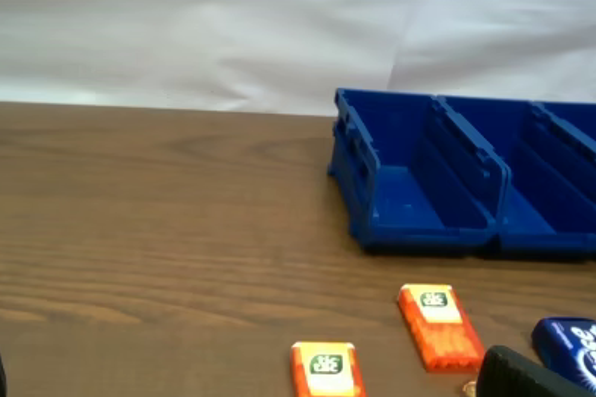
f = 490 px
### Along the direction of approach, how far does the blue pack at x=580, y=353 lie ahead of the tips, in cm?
15.7 cm

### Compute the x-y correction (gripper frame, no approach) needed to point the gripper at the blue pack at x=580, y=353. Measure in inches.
right 7.7 in, down 5.4 in

